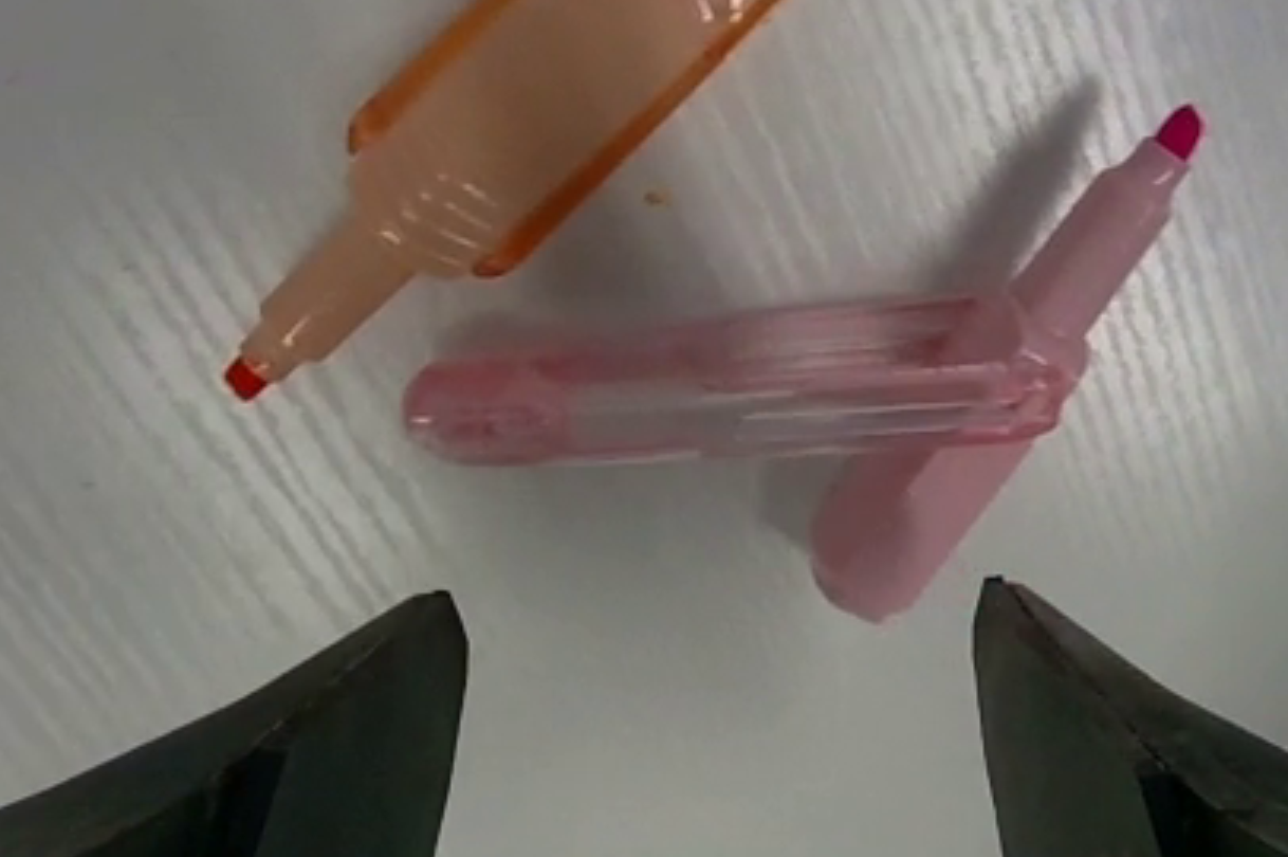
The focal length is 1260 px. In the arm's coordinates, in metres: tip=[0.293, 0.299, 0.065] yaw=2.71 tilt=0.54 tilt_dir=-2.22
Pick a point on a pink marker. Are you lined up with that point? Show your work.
Pink marker: pixel (899, 512)
Where the gripper would land: (694, 495)
Offset right in the image ~ 0.026 m
Offset up in the image ~ 0.003 m
Image right, in the arm's axes = (cos(yaw), sin(yaw)) = (cos(2.71), sin(2.71)) = (-0.908, 0.418)
Image up, in the arm's axes = (-sin(yaw), cos(yaw)) = (-0.418, -0.908)
Move = offset right * image right + offset up * image up = 0.026 * (-0.908, 0.418) + 0.003 * (-0.418, -0.908) = (-0.025, 0.008) m
New position = tip + move = (0.293, 0.299) + (-0.025, 0.008) = (0.268, 0.307) m
Length of the move = sqrt((-0.025)**2 + 0.008**2) = 0.026 m
Lined up (within 0.02 m)? 0.026 >= 0.02, so no
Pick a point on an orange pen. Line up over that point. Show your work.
Orange pen: pixel (490, 138)
Where the gripper would land: (694, 495)
Offset right in the image ~ -0.023 m
Offset up in the image ~ 0.053 m
Image right, in the arm's axes = (cos(yaw), sin(yaw)) = (cos(2.71), sin(2.71)) = (-0.908, 0.418)
Image up, in the arm's axes = (-sin(yaw), cos(yaw)) = (-0.418, -0.908)
Move = offset right * image right + offset up * image up = -0.023 * (-0.908, 0.418) + 0.053 * (-0.418, -0.908) = (-0.001, -0.058) m
New position = tip + move = (0.293, 0.299) + (-0.001, -0.058) = (0.292, 0.241) m
Length of the move = sqrt((-0.001)**2 + (-0.058)**2) = 0.058 m
Lined up to begin with (within 0.02 m)? 0.058 >= 0.02, so no
